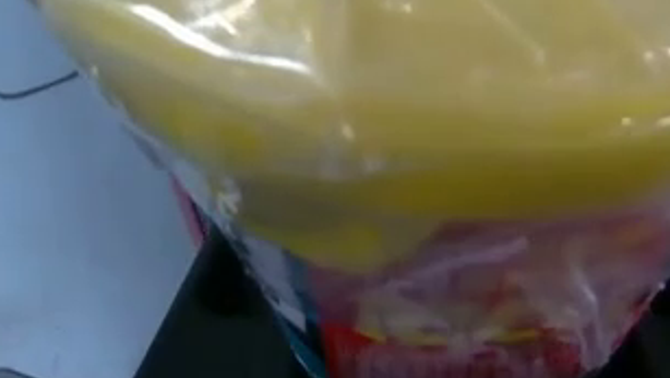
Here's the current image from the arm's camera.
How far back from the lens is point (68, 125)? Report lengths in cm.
135cm
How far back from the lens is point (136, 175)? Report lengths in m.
1.29m
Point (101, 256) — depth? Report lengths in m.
1.23m
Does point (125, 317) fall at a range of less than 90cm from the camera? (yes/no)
no
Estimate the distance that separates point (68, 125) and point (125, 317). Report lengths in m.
0.40m
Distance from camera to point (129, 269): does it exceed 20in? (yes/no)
yes
